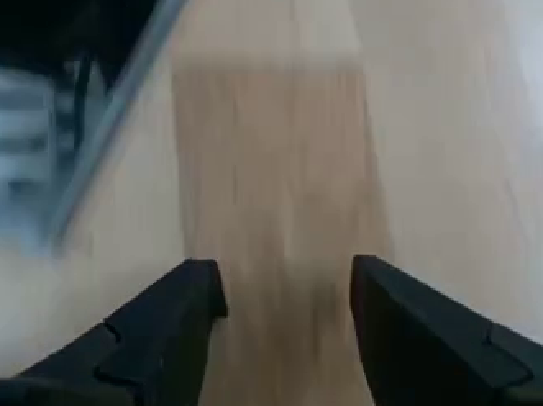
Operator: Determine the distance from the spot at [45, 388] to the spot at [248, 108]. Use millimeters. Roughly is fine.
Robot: 96
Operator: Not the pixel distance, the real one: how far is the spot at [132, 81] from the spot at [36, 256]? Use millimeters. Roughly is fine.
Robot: 44
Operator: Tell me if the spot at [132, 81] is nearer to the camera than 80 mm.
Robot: No
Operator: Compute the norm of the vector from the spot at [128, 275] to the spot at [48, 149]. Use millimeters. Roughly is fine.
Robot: 32
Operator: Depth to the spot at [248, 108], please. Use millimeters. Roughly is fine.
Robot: 125
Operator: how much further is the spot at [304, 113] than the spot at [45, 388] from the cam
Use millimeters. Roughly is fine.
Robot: 92
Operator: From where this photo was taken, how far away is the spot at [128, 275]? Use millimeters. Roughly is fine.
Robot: 110
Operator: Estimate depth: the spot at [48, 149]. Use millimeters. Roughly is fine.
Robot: 111
